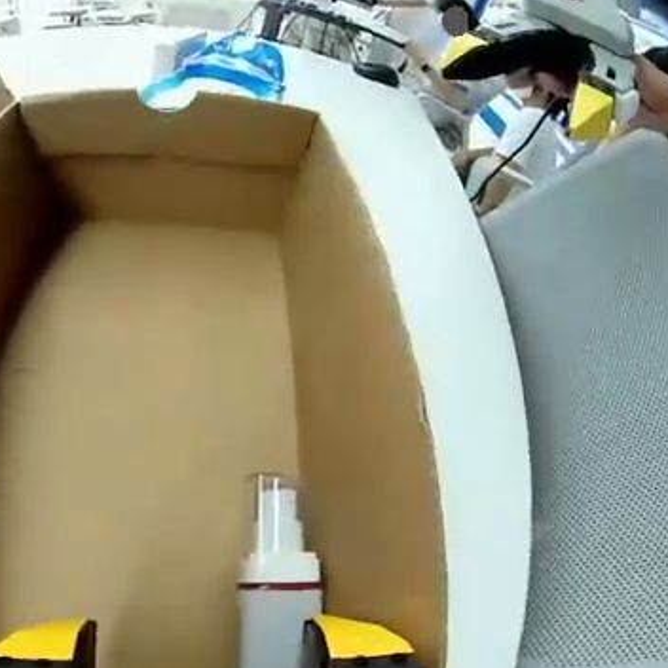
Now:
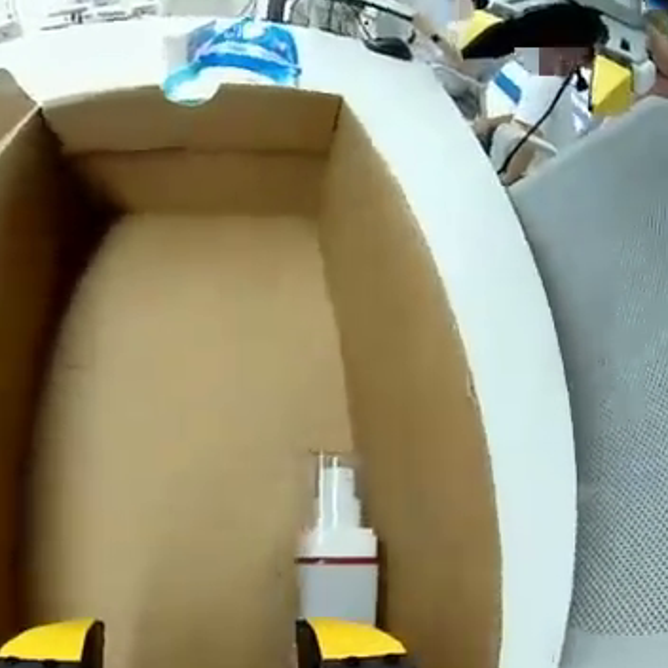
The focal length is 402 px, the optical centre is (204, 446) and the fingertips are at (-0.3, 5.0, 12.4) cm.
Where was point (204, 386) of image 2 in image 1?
[152, 399]
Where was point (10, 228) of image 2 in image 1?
out of view
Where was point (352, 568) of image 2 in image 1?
[294, 593]
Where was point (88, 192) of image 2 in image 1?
[62, 195]
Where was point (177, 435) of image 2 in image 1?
[122, 448]
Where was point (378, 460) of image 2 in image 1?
[322, 482]
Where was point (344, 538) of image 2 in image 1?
[286, 562]
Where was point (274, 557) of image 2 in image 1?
[216, 580]
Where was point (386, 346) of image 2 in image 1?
[339, 366]
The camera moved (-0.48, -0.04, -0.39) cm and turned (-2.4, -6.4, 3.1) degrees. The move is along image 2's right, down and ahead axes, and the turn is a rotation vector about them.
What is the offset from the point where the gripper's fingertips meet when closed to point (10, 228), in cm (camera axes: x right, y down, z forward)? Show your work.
In image 1: out of view, so can't triangulate
Estimated depth ≈ 14.0 cm
Right of the camera ≈ -8.4 cm
Down from the camera ≈ -9.4 cm
Offset = (right, down, depth) - fingertips = (-8.4, -9.4, 14.0) - (-0.3, 5.0, 12.4) = (-8.1, -14.4, 1.6) cm
Would the fingertips close on that exact spot? no
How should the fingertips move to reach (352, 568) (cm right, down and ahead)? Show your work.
In image 1: (294, 593)
Lens distortion: too large to triangulate
Estimated depth ≈ 13.0 cm
Right of the camera ≈ 5.2 cm
Down from the camera ≈ 4.3 cm
Offset = (right, down, depth) - fingertips = (5.2, 4.3, 13.0) - (-0.3, 5.0, 12.4) = (5.5, -0.7, 0.6) cm
Would the fingertips close on that exact spot? no
